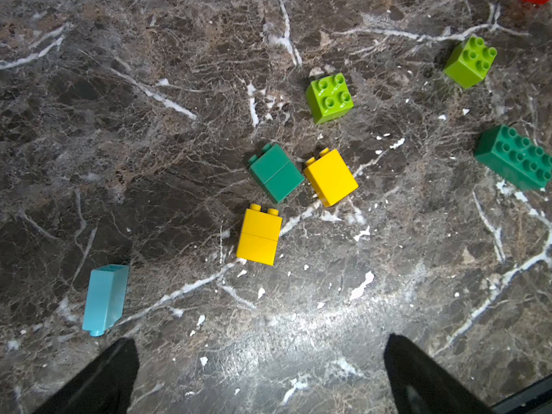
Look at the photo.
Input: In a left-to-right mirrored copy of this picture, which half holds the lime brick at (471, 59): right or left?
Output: Left.
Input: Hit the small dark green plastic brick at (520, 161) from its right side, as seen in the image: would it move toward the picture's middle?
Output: Yes.
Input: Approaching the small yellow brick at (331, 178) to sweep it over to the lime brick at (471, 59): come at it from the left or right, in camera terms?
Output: Left.
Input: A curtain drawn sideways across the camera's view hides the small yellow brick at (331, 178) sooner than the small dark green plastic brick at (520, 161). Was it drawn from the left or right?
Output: Left.
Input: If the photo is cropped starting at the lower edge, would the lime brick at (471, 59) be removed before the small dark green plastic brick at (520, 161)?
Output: No.
